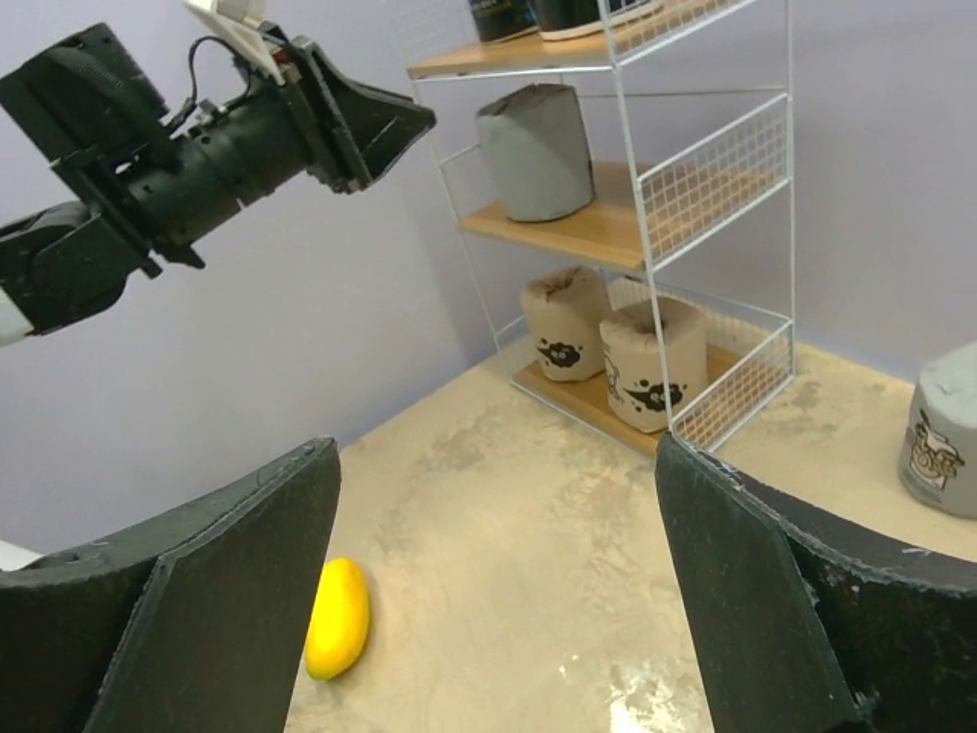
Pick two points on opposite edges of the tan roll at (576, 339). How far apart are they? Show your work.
Real span ≈ 14.1 cm
Opposite edges: (556, 273), (589, 378)
Span in the image = √((589 − 556)² + (378 − 273)²) = 110 px
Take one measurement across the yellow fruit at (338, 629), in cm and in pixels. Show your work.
Real span ≈ 11.4 cm
Opposite edges: (327, 678), (354, 560)
Span in the image = √((354 − 327)² + (678 − 560)²) = 121 px
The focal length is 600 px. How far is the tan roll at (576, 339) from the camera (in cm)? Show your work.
Distance = focal length × real span ÷ span in the image = 600 × 14.1 ÷ 110 = 76.9 cm
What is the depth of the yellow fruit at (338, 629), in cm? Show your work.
Distance = focal length × real span ÷ span in the image = 600 × 11.4 ÷ 121 = 56.5 cm
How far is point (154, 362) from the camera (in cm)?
70.8
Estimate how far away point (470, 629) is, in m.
0.555
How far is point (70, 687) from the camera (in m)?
0.061
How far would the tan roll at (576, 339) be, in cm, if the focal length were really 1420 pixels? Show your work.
Distance = focal length × real span ÷ span in the image = 1420 × 14.1 ÷ 110 = 182.0 cm
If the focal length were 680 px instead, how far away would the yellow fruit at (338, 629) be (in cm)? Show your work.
Distance = focal length × real span ÷ span in the image = 680 × 11.4 ÷ 121 = 64.1 cm
